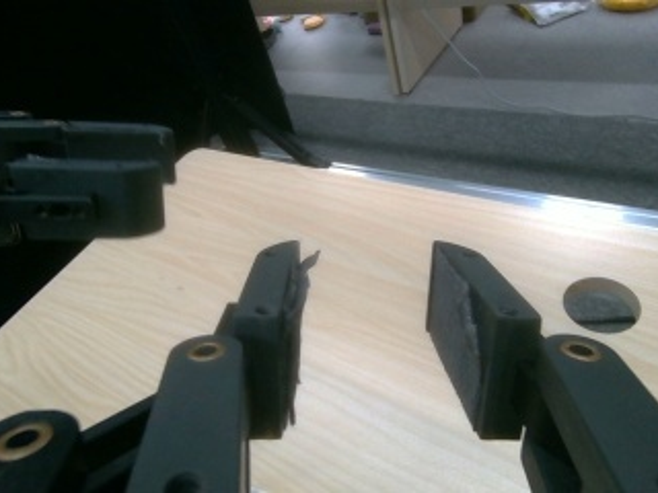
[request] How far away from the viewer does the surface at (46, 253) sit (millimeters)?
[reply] About 1004 mm.
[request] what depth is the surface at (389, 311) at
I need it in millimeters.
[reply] About 373 mm.
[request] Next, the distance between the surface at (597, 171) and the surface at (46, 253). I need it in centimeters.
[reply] About 140.6 cm.
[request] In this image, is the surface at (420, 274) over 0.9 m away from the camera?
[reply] No.
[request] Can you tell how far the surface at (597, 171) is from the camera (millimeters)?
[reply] About 1216 mm.
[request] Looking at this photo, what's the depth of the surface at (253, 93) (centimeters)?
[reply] About 141.9 cm.
